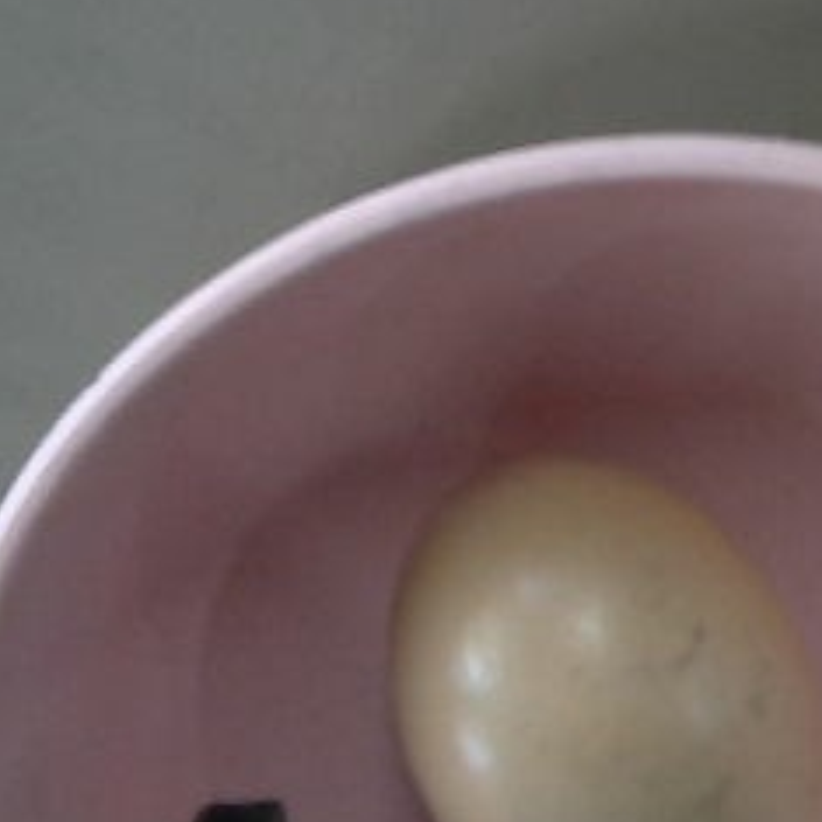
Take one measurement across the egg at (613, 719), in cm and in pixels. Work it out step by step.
Actual span ≈ 4.4 cm
Endpoints: (432, 810), (792, 630)
Apparent span = √((792 - 432)² + (810 - 630)²) = 402 px
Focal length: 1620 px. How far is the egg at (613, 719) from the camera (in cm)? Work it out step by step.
Distance from the camera = focal length × actual span / apparent span = 1620 × 4.4 / 402 = 17.7 cm
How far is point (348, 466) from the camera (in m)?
0.17
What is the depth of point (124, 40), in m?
0.18
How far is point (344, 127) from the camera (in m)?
0.18
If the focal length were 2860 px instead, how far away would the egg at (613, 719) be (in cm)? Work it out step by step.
Distance from the camera = focal length × actual span / apparent span = 2860 × 4.4 / 402 = 31.3 cm
